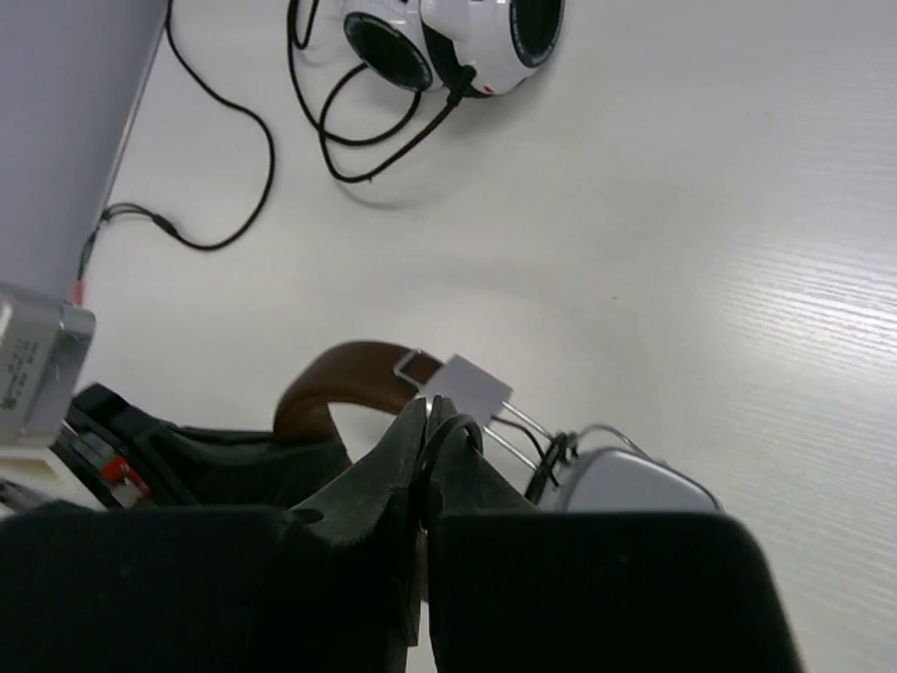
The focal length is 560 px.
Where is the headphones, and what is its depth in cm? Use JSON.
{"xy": [425, 45], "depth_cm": 32.3}
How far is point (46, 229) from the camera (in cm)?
56.2
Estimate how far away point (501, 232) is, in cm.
36.3
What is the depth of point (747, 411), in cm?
28.9
